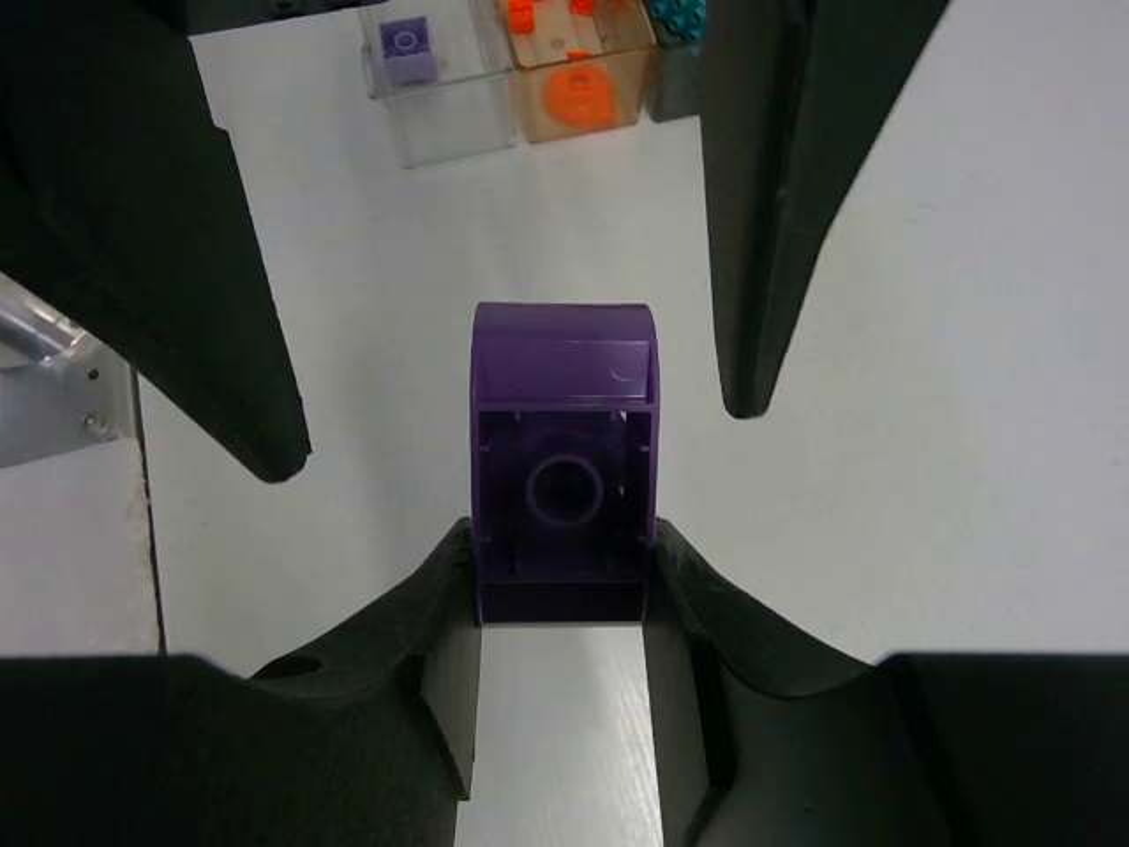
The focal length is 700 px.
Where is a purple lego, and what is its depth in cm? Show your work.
Pixel: (561, 450)
Endpoints: (564, 304), (564, 623)
Size in pixels = 623 - 304 = 319 px
Actual size ≈ 6.0 cm
Distance from the camera = focal length × actual size / size in pixels = 700 × 6.0 / 319 = 13.2 cm
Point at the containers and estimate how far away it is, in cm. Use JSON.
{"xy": [443, 129], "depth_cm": 40.7}
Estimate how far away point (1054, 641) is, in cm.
34.7
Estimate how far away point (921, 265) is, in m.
0.411
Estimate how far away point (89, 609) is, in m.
0.349
